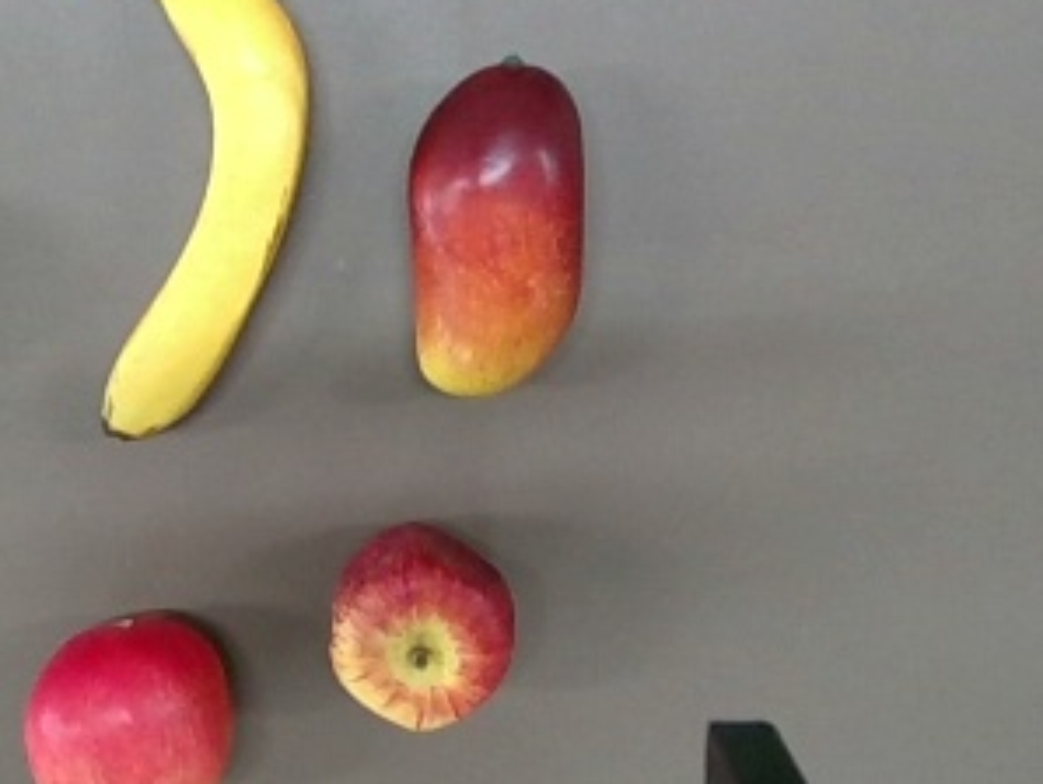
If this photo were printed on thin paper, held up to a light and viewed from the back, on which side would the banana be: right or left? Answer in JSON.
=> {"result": "right"}
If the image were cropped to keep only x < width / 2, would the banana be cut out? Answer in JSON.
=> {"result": "no"}
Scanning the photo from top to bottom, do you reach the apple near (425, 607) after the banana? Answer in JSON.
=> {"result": "yes"}
